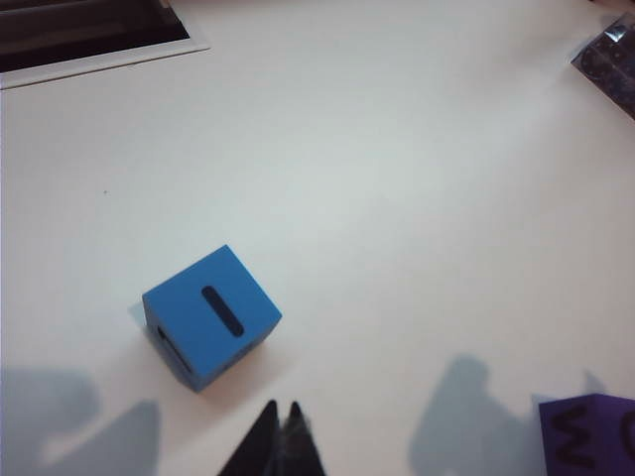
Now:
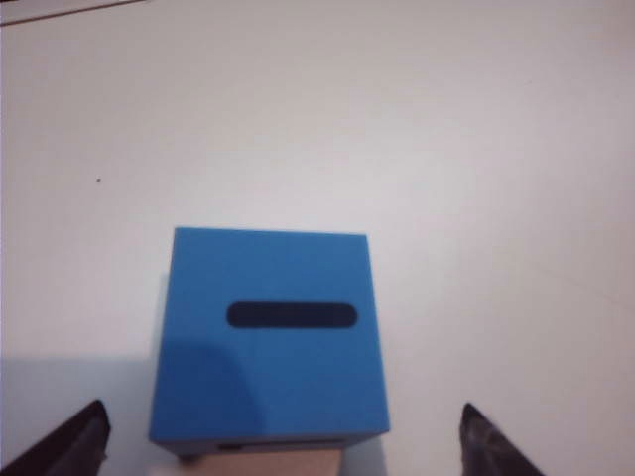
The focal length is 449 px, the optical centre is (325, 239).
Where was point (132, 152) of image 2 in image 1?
[130, 177]
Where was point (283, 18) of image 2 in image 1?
[226, 85]
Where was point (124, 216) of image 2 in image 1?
[127, 217]
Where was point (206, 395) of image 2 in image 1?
[185, 303]
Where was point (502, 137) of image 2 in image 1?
[360, 173]
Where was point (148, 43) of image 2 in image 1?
[136, 102]
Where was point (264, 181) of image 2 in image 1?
[211, 198]
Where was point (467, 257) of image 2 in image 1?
[328, 246]
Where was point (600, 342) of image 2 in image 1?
[396, 294]
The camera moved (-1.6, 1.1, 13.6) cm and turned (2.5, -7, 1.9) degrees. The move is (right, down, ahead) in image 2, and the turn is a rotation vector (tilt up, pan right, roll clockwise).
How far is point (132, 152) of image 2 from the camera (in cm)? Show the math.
In image 1: (130, 177)
Lens distortion: small
Corrected for the turn = (130, 177) rotated by (-2.5, 7, -1.9) degrees = (191, 204)
Shift in x = 191 − 132 = 59 px
Pixels from centre = 191 − 325 = -134 px
Depth = (focal length × move right − pixels from centre × move ahead) / shift = (449 × (-1.6) − (-134) × 13.6) / 59 = (-718.4 − (-1822.4)) / 59 = 1104 / 59 = 18.7 cm
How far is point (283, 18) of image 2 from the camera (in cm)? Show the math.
In image 1: (226, 85)
Lens distortion: small
Corrected for the turn = (226, 85) rotated by (-2.5, 7, -1.9) degrees = (279, 112)
Shift in y = 112 − 18 = 94 px
Pixels from centre = 112 − 239 = -127 px
Depth = (focal length × move down − pixels from centre × move ahead) / shift = (449 × 1.1 − (-127) × 13.6) / 94 = (493.9 − (-1727.2)) / 94 = 2221.1 / 94 = 23.6 cm
